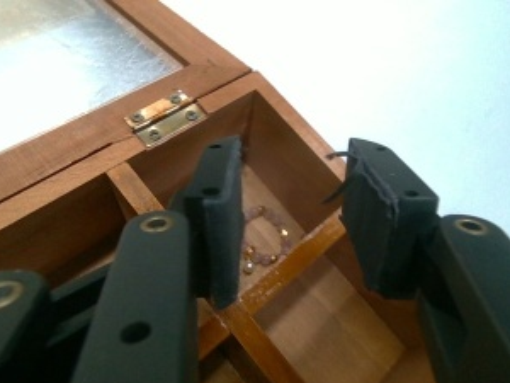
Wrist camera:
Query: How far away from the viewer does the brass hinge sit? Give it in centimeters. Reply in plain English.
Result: That's 13.0 cm.
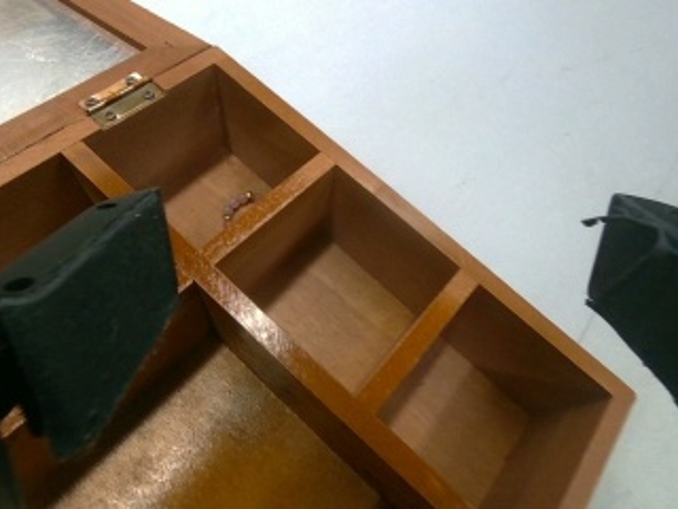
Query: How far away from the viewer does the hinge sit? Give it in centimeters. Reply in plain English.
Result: That's 16.3 cm.
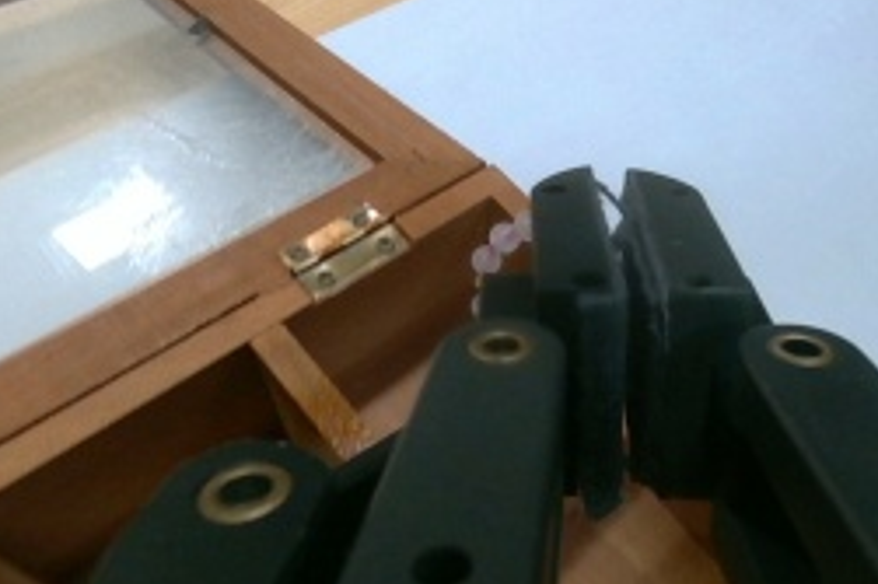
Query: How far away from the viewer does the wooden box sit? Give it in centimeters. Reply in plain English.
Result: That's 15.0 cm.
